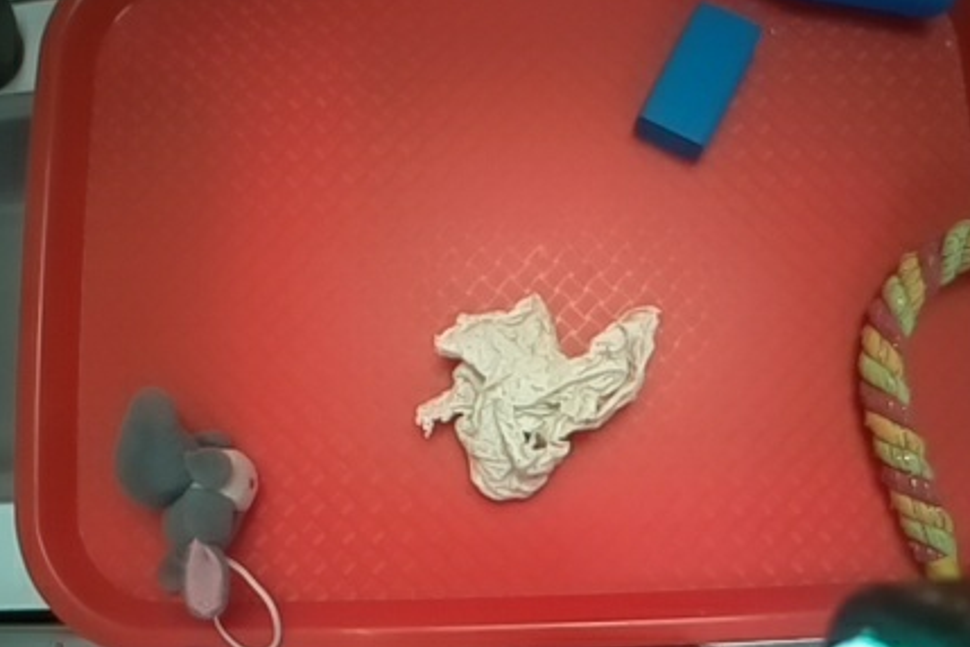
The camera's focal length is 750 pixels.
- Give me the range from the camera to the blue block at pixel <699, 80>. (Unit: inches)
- 11.8in.
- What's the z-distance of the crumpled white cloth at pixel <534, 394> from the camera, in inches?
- 10.8in.
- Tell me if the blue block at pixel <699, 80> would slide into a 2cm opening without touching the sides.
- No.
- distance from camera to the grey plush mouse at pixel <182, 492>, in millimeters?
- 279mm.
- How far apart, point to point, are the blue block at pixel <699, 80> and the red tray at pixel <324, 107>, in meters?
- 0.155m.
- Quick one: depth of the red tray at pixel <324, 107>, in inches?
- 12.0in.
